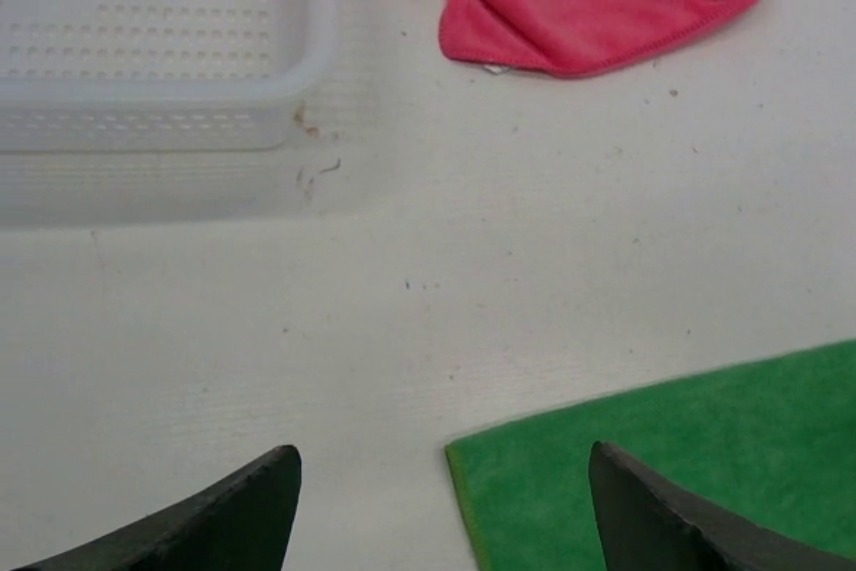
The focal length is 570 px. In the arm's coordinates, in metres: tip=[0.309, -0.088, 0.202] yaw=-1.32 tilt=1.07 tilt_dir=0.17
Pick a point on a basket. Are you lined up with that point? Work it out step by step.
Basket: at (173, 54)
Spot straight below the gripper: (413, 470)
Error right in the picture ≈ -0.158 m
Error up in the picture ≈ 0.256 m
Picture right, in the arm's axes = (cos(yaw), sin(yaw)) = (cos(-1.32), sin(-1.32)) = (0.248, -0.969)
Picture up, in the arm's axes = (-sin(yaw), cos(yaw)) = (0.969, 0.248)
Move = error right × picture right + error up × picture up = -0.158 × (0.248, -0.969) + 0.256 × (0.969, 0.248) = (0.209, 0.217) m
Target = tip + move = (0.309, -0.088) + (0.209, 0.217) = (0.518, 0.129) m
Distance to move = √(0.209² + 0.217²) = 0.301 m
Lined up (within 0.02 m)? 0.301 ≥ 0.02, so no
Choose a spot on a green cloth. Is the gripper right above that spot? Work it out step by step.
Green cloth: at (811, 442)
Spot straight below the gripper: (413, 470)
Error right in the picture ≈ 0.259 m
Error up in the picture ≈ 0.017 m
Picture right, in the arm's axes = (cos(yaw), sin(yaw)) = (cos(-1.32), sin(-1.32)) = (0.248, -0.969)
Picture up, in the arm's axes = (-sin(yaw), cos(yaw)) = (0.969, 0.248)
Move = error right × picture right + error up × picture up = 0.259 × (0.248, -0.969) + 0.017 × (0.969, 0.248) = (0.081, -0.247) m
Target = tip + move = (0.309, -0.088) + (0.081, -0.247) = (0.390, -0.335) m
Distance to move = √(0.081² + (-0.247)²) = 0.260 m
Lined up (within 0.02 m)? 0.260 ≥ 0.02, so no
